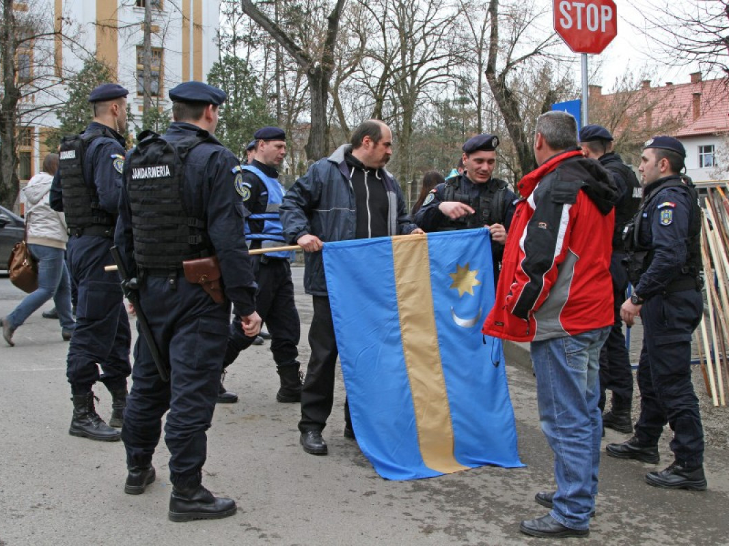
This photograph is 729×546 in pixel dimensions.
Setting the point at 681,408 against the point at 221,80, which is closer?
the point at 681,408

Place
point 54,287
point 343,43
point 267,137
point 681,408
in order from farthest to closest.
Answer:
1. point 343,43
2. point 54,287
3. point 267,137
4. point 681,408

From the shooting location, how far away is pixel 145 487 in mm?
3865

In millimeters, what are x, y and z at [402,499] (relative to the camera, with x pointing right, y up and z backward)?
(188, -1136, -3908)

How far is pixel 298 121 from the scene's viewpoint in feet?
122

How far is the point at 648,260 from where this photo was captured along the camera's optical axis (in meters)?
4.46

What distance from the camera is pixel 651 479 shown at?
13.9ft

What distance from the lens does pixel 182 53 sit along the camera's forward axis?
4204cm

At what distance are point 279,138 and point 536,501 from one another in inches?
136

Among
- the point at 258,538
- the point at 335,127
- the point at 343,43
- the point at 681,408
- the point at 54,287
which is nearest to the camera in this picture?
the point at 258,538

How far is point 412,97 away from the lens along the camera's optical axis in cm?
3144

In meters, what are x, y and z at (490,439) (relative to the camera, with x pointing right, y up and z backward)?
(0.72, -0.95, -4.46)

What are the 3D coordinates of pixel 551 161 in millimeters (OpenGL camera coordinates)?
(853, 511, -3571)

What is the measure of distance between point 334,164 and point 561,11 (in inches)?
115

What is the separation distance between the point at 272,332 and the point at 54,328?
12.5 ft

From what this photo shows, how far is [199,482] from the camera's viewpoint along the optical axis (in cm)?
361

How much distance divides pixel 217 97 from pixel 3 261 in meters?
12.5

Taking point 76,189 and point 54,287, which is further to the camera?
point 54,287

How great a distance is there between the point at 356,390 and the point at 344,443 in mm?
633

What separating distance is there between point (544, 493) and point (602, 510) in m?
0.29

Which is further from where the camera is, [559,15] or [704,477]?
[559,15]

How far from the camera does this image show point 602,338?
368 cm

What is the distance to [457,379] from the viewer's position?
449cm
